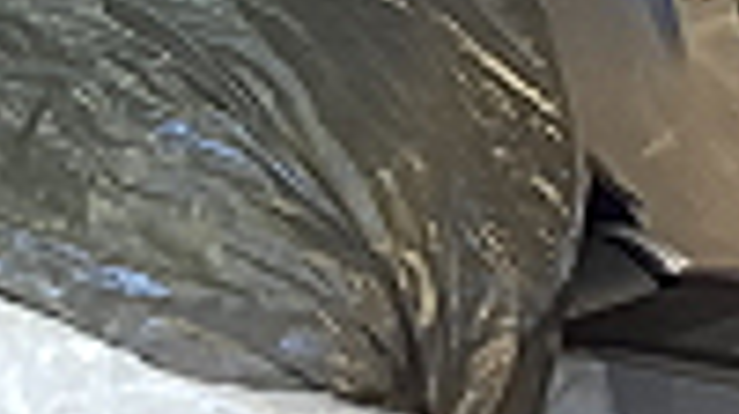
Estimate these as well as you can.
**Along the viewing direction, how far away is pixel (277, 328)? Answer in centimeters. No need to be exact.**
13 cm

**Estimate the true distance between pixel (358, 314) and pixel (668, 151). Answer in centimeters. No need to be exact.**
47 cm

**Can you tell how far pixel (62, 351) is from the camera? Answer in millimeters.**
124 mm

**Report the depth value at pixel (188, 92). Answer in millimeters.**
150 mm

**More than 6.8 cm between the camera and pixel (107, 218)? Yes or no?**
yes

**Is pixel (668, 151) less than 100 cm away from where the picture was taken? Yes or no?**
yes

